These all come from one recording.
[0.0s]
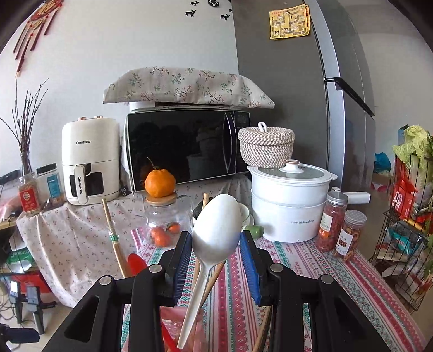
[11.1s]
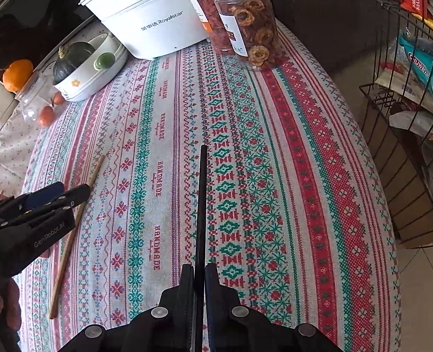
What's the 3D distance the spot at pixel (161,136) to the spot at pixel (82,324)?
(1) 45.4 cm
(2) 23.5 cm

(2)

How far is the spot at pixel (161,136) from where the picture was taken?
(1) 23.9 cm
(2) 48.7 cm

(1)

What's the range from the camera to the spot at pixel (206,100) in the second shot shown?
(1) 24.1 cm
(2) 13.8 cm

(1)

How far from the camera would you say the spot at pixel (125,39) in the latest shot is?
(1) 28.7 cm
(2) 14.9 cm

(1)

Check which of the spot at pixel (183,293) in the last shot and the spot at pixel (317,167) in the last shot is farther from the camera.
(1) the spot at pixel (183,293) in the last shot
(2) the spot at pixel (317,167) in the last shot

(2)

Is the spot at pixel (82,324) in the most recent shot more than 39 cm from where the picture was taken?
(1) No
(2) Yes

(1)

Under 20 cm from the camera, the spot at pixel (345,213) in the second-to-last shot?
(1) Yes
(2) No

(2)

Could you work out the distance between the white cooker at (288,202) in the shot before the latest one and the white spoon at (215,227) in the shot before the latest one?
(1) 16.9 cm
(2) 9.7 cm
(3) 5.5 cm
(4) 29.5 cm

(4)

